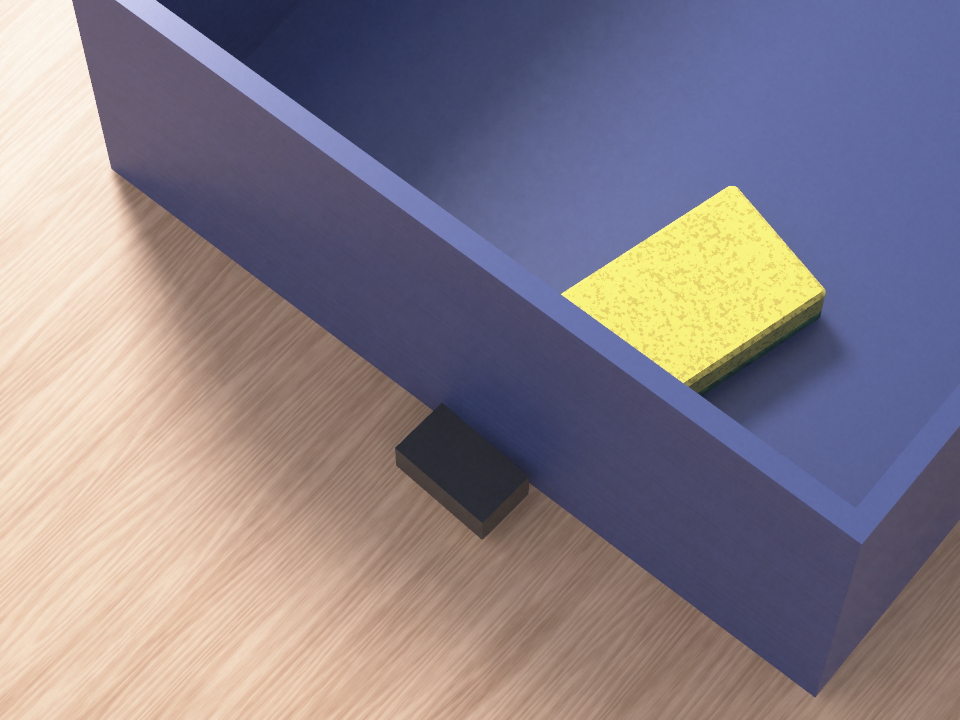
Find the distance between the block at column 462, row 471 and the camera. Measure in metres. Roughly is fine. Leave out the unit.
1.3
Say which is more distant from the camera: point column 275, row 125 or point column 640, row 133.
point column 640, row 133
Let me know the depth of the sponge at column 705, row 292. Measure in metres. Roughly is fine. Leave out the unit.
1.3
